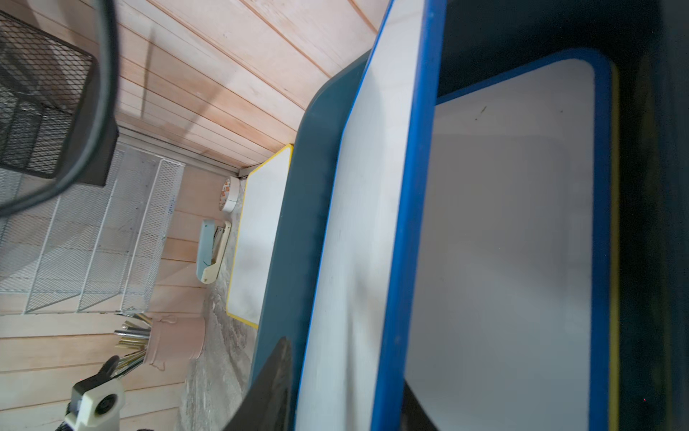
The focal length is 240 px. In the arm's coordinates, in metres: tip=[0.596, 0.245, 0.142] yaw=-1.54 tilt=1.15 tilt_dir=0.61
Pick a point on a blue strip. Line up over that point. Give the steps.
Blue strip: at (599, 398)
Going straight down, the gripper lands at: (463, 341)
Offset right in the image ≈ 0.057 m
Offset up in the image ≈ -0.019 m
Image right, in the arm's axes = (cos(yaw), sin(yaw)) = (cos(-1.54), sin(-1.54)) = (0.031, -1.000)
Image up, in the arm's axes = (-sin(yaw), cos(yaw)) = (1.000, 0.031)
Move = offset right · image right + offset up · image up = 0.057 · (0.031, -1.000) + (-0.019) · (1.000, 0.031) = (-0.017, -0.058) m
Goal = tip + move = (0.596, 0.245) + (-0.017, -0.058) = (0.579, 0.187) m
Distance to move = √((-0.017)² + (-0.058)²) = 0.060 m
Lined up before the move (within 0.02 m)? 0.060 ≥ 0.02, so no
